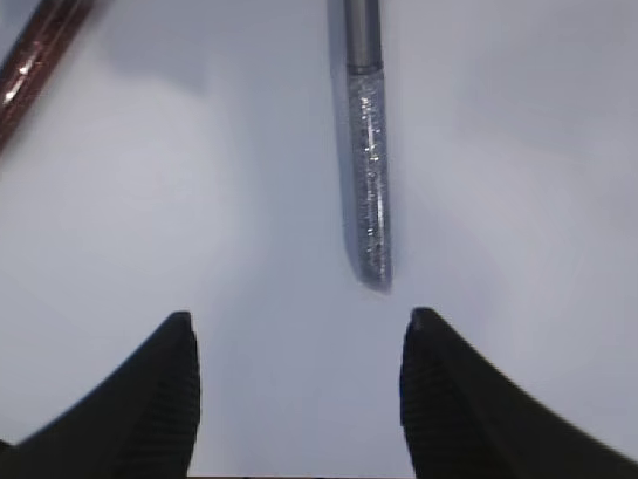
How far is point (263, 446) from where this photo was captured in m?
0.292

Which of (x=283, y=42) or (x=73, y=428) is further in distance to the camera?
(x=283, y=42)

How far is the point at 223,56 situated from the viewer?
20.8 cm

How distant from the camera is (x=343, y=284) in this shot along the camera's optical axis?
0.262 m

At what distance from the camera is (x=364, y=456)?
31.0 centimetres

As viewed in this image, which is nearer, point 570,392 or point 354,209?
point 354,209

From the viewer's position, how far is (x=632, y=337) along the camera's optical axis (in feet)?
1.040

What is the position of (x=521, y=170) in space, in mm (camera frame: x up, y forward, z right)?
(31, 258, 90)

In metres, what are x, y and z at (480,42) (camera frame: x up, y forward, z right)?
(0.079, 0.229, 0.065)

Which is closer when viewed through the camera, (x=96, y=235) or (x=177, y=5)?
(x=177, y=5)

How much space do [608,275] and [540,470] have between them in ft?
0.840

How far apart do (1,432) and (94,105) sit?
0.151 m

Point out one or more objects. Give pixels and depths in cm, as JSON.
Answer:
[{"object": "red glue pen", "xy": [22, 77], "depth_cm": 18.7}, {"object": "silver glitter glue pen", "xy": [366, 128], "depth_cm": 22.1}]

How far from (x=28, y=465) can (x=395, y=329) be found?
223mm

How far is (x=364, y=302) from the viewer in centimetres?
26.9

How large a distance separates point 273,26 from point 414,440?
0.507ft

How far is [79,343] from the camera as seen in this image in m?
0.244

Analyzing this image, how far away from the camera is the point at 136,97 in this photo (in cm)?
20.8
